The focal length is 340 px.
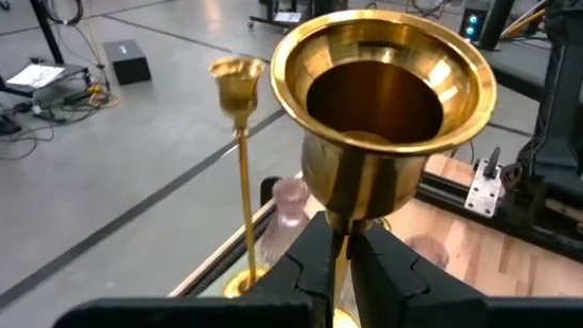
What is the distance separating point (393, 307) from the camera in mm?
62

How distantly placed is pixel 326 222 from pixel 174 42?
4.13 meters

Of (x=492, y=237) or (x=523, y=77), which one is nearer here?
(x=492, y=237)

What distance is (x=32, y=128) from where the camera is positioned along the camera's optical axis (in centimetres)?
240.8

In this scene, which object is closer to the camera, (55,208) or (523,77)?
(523,77)

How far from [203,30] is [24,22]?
6.415ft

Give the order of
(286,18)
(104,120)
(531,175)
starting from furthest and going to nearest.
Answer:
(286,18) → (104,120) → (531,175)

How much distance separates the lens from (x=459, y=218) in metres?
0.62

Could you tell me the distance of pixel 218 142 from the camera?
2.30 metres

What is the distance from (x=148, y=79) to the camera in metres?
3.05

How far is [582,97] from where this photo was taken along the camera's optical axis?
71.8cm

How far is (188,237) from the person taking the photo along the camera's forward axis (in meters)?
1.65

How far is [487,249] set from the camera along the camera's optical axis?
56.2cm

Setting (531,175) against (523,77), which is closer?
(531,175)

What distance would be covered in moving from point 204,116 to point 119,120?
0.60 meters

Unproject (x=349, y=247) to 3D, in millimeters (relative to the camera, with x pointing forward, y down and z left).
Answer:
(94, 23, -16)

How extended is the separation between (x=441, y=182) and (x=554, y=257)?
0.23 metres

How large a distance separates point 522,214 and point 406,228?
19.8 cm

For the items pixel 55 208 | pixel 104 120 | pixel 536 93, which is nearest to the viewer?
pixel 536 93

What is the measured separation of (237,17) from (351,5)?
63.10 inches

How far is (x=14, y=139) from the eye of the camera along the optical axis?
2.31m

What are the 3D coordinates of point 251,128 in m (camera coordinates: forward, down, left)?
(2.453, -0.251, 0.280)

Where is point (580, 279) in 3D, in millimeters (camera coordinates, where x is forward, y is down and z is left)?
(510, 184, -458)
